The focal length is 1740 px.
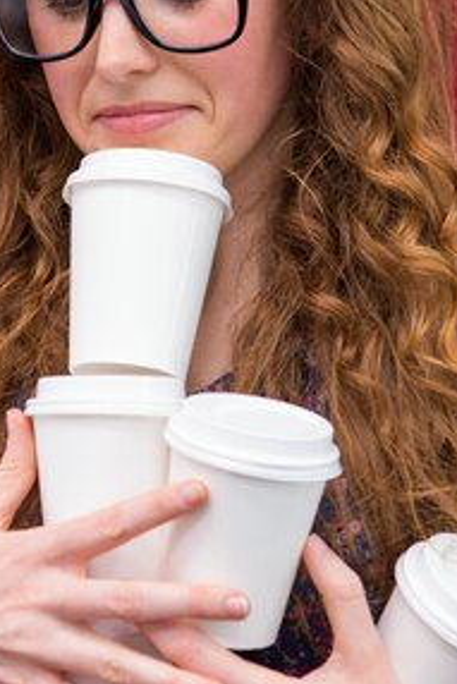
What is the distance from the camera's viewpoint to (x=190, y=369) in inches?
50.4

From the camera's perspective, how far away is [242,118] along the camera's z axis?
1199mm

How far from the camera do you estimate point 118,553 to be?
1052 millimetres

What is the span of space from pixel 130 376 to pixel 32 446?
0.30ft

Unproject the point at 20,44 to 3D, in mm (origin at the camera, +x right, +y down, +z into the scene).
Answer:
(-147, -210, 1236)

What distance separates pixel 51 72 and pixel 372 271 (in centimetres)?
27

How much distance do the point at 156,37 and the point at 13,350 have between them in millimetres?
284

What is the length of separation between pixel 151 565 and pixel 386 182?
1.15ft

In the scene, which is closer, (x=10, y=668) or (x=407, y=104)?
(x=10, y=668)

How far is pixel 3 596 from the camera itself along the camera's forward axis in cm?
103

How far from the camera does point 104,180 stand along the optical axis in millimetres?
1108

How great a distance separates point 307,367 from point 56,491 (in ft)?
0.85

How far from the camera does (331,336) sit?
1248mm

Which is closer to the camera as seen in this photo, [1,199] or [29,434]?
[29,434]

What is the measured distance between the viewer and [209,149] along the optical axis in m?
1.17

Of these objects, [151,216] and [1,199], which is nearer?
[151,216]

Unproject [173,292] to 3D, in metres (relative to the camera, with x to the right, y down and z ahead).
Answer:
(-0.04, -0.03, 1.11)

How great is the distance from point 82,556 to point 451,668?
24 cm

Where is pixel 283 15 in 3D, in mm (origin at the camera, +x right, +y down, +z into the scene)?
(38, -228, 1235)

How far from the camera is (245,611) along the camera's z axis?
1.00 m

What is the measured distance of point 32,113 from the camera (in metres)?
1.38
